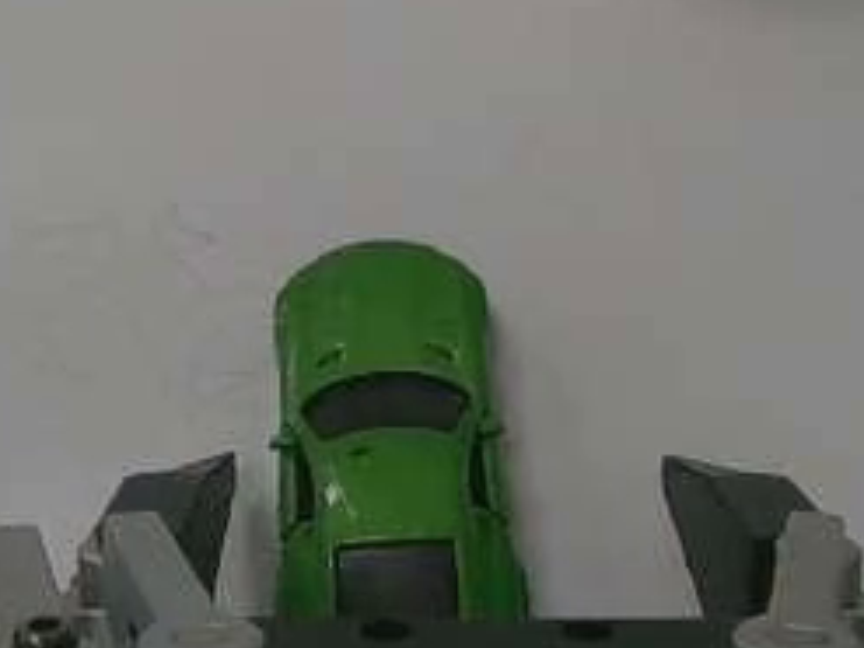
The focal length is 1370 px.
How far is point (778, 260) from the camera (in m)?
0.257
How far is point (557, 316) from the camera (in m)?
0.252
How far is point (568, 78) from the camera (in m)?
0.283
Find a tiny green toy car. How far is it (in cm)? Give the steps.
Position in the image: (390, 436)
Edge pixels: (277, 432), (498, 427)
Span in the image = sqrt((498 - 277)**2 + (432 - 427)**2) = 221 px
True span ~ 3.5 cm
Distance = focal length * true span / span in the image = 1370 * 3.5 / 221 = 21.7 cm
